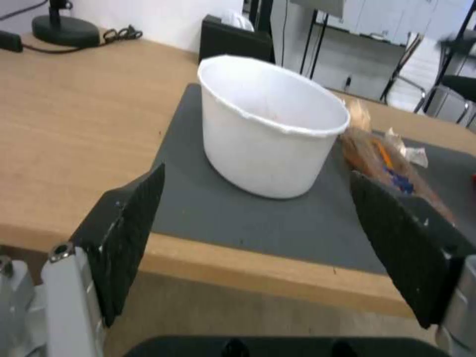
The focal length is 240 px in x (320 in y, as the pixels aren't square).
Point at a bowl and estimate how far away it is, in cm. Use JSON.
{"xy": [269, 130], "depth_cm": 27.5}
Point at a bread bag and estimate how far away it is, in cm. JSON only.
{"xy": [381, 153], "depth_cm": 44.3}
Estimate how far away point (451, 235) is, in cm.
7.9
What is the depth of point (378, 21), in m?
2.656
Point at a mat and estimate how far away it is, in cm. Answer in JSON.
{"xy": [277, 223], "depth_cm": 30.9}
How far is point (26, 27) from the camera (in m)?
0.588
